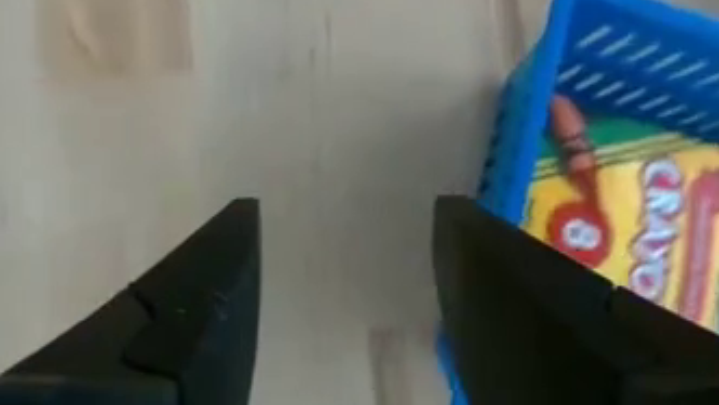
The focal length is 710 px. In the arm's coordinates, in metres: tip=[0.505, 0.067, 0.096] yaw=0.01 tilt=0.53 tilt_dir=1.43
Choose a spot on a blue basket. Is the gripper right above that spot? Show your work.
Blue basket: at (642, 59)
Where the gripper would land: (303, 238)
Offset right in the image ≈ 0.083 m
Offset up in the image ≈ 0.045 m
Image right, in the arm's axes = (cos(yaw), sin(yaw)) = (cos(0.01), sin(0.01)) = (1.000, 0.010)
Image up, in the arm's axes = (-sin(yaw), cos(yaw)) = (-0.010, 1.000)
Move = offset right · image right + offset up · image up = 0.083 · (1.000, 0.010) + 0.045 · (-0.010, 1.000) = (0.083, 0.046) m
New position = tip + move = (0.505, 0.067) + (0.083, 0.046) = (0.588, 0.113) m
Distance to move = √(0.083² + 0.046²) = 0.095 m
Lined up (within 0.02 m)? 0.095 ≥ 0.02, so no
